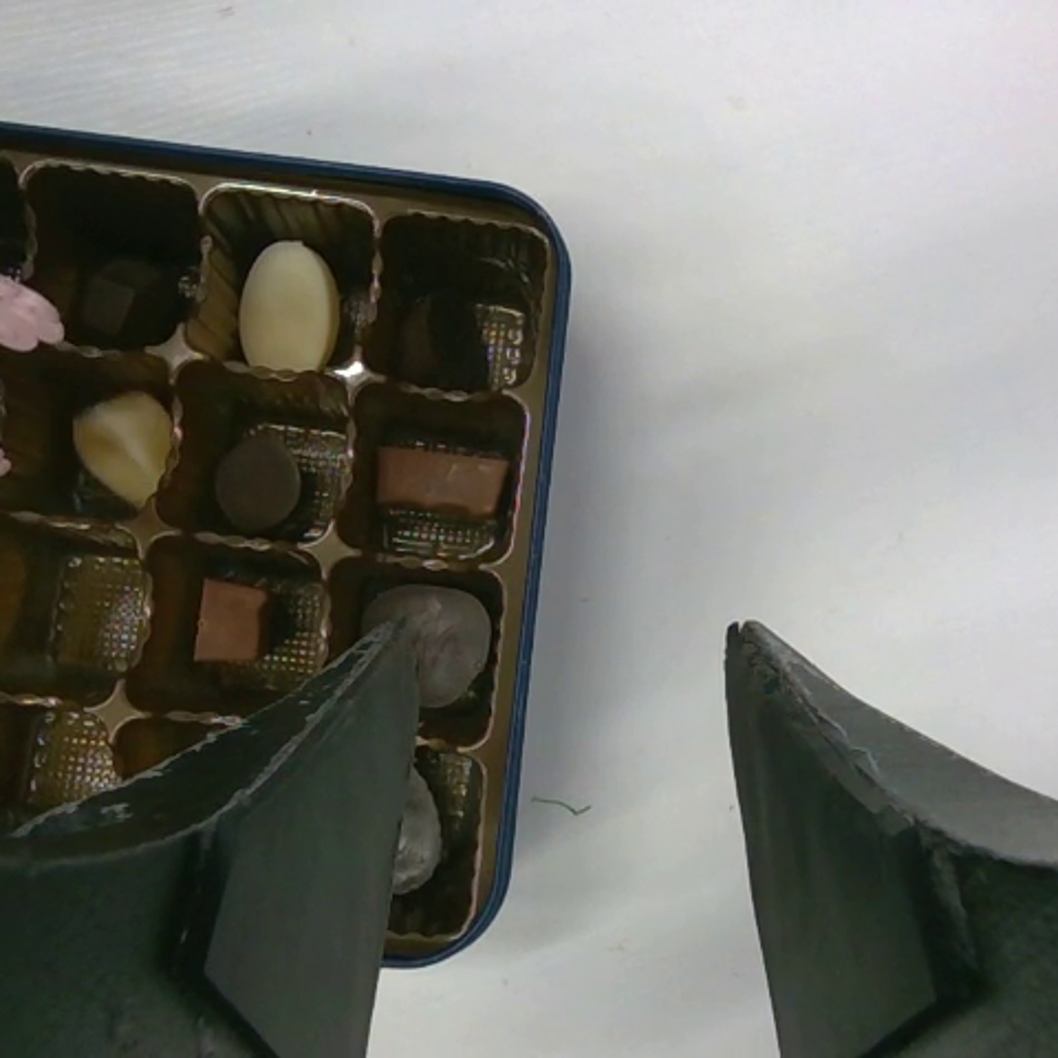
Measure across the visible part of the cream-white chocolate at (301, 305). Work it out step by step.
Actual size ≈ 2.5 cm
Edge pixels: (241, 305), (338, 305)
Size in the image = 338 − 241 = 97 px
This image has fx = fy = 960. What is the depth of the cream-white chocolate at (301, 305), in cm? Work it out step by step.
Distance = focal length × actual size ÷ size in the image = 960 × 2.5 ÷ 97 = 24.7 cm
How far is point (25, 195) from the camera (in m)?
0.226
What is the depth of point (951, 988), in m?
0.060
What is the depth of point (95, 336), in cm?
24.9
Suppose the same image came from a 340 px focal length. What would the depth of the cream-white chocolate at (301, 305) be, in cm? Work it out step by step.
Distance = focal length × actual size ÷ size in the image = 340 × 2.5 ÷ 97 = 8.8 cm
